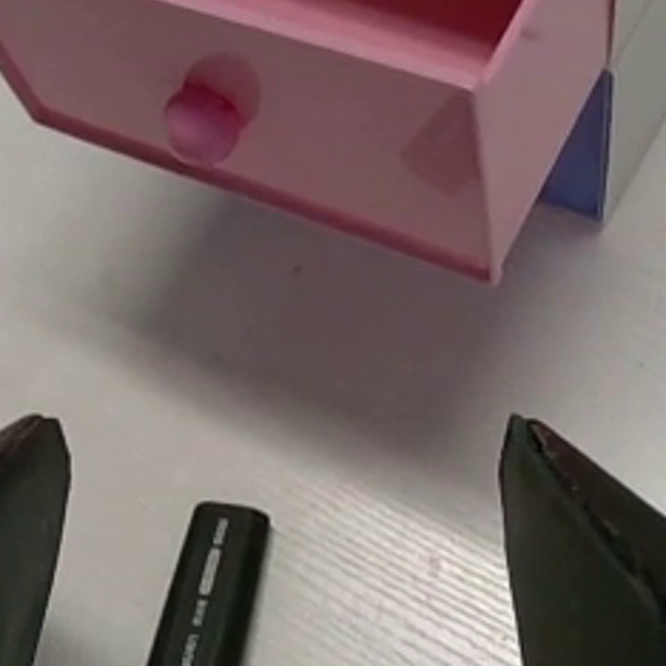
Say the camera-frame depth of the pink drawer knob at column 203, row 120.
~26.2 centimetres
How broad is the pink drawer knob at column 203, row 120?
~1.8 centimetres
